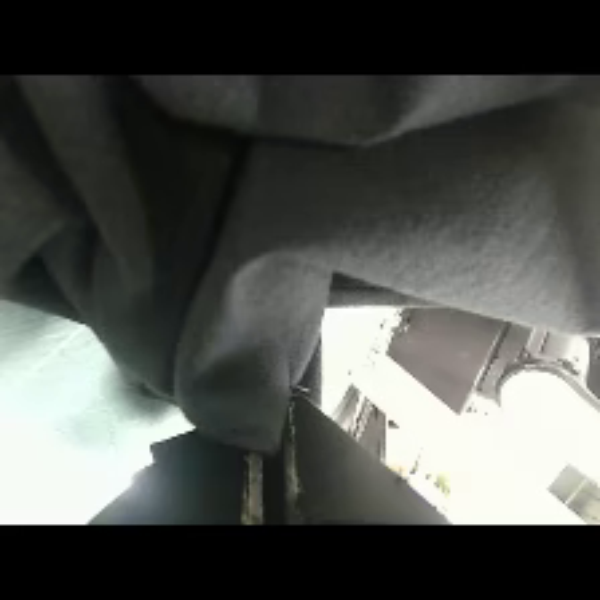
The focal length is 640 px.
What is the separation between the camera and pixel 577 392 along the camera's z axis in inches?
16.06

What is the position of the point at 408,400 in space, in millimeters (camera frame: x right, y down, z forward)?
(89, 62, 444)

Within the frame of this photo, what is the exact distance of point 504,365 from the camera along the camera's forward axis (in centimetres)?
43.0

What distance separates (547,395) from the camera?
41.5cm

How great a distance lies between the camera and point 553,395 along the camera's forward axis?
0.41 m

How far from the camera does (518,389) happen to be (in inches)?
16.59

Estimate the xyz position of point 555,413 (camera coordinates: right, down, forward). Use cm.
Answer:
(18.0, 6.7, 41.9)

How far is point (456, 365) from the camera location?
434mm

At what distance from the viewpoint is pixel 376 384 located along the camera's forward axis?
45.4 centimetres

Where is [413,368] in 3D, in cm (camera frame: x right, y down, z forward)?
(9.3, 4.0, 44.7)

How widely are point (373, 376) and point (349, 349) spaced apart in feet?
0.19

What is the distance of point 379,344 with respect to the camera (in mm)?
444

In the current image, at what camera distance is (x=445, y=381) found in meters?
0.43
